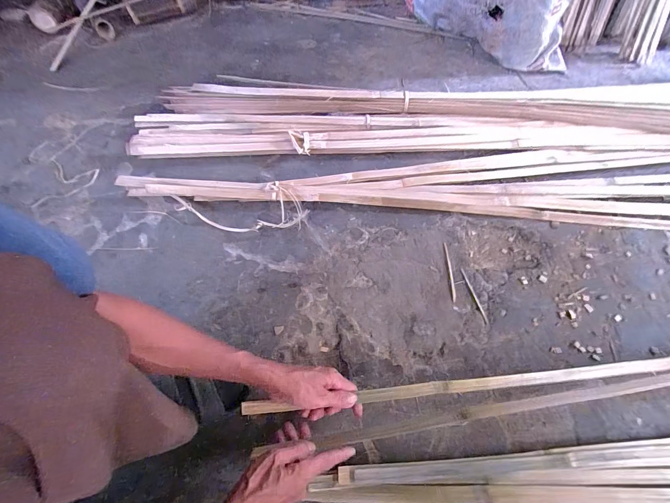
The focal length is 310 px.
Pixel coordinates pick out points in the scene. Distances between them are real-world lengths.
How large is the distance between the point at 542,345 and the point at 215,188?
0.70 metres

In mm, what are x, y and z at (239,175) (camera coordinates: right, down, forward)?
(-228, -181, 744)

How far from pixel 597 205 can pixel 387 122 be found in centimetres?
49.0

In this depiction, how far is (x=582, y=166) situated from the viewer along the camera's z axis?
2.321ft

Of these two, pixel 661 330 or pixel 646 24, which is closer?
pixel 661 330

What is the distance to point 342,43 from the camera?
3.303ft

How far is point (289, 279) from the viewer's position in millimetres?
612

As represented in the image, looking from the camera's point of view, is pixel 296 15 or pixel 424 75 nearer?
pixel 424 75

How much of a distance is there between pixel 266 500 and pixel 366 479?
0.493 feet

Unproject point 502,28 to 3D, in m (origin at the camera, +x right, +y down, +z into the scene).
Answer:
(0.433, -0.576, 0.807)

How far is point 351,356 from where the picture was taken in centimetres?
54.6

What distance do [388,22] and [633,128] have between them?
0.75 m

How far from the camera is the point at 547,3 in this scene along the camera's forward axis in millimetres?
742

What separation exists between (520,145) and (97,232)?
969 millimetres

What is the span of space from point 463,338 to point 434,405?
0.13 m

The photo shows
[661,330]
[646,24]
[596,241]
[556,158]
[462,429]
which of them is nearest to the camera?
[462,429]

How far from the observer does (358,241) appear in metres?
0.65

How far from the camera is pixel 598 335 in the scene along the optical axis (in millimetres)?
545

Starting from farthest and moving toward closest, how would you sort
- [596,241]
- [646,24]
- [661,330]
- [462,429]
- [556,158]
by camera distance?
[646,24] > [556,158] > [596,241] > [661,330] > [462,429]

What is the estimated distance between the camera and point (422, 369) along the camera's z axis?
0.53 metres

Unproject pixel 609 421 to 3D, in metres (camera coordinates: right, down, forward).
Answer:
(0.432, 0.268, 0.492)

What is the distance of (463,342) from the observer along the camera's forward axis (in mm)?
551
